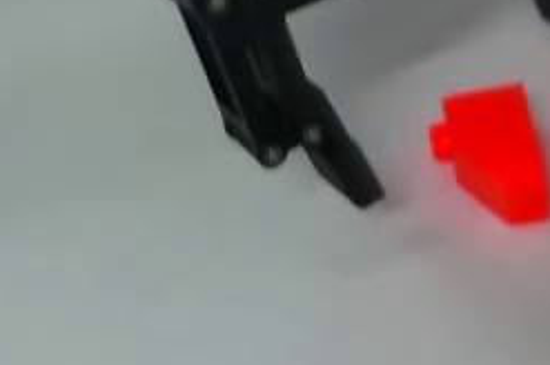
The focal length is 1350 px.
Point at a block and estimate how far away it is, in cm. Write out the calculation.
Position in the image: (499, 154)
Opposite edges: (476, 90), (504, 223)
Span in pixels = √((504 − 476)² + (223 − 90)²) = 136 px
Actual span ≈ 3.3 cm
Depth = focal length × actual span / span in pixels = 1350 × 3.3 / 136 = 32.8 cm
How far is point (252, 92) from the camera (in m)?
0.296
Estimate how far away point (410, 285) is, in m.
0.311
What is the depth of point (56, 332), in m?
0.334
